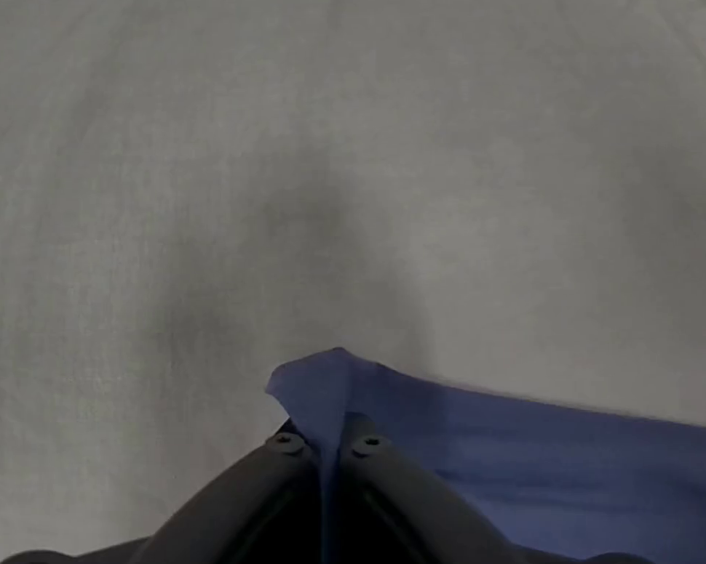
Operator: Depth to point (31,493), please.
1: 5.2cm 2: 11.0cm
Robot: 2
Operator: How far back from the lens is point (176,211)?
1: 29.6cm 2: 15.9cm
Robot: 2
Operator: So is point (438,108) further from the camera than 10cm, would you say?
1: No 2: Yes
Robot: 2
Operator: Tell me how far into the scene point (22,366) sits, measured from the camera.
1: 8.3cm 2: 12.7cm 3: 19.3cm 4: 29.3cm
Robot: 2
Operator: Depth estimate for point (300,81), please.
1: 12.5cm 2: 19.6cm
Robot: 2
